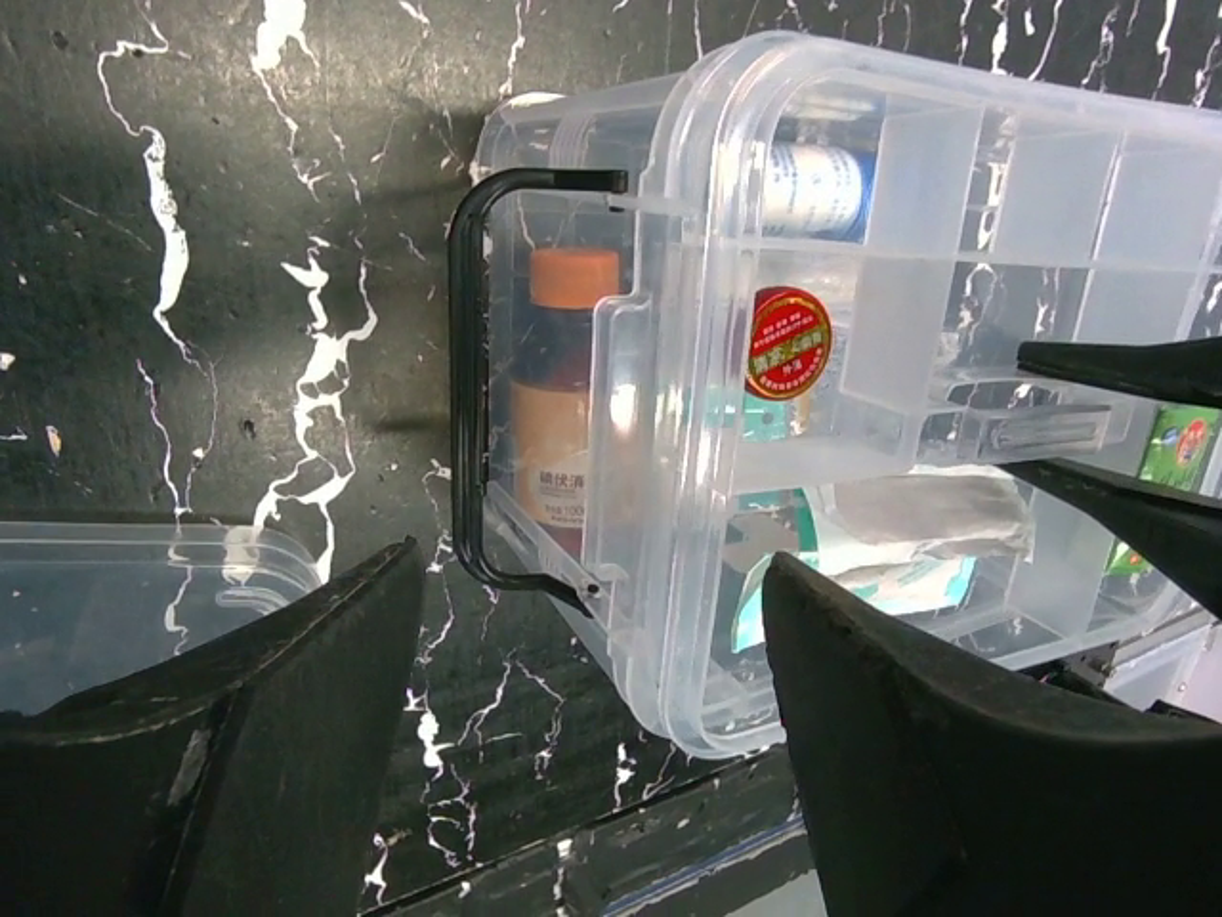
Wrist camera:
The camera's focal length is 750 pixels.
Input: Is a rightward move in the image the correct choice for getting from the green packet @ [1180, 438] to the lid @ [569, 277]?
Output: No.
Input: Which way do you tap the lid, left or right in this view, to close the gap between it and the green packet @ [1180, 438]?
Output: Right.
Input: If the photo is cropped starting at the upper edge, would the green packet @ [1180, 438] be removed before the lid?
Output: No.
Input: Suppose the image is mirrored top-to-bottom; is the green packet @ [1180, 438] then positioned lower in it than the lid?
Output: No.
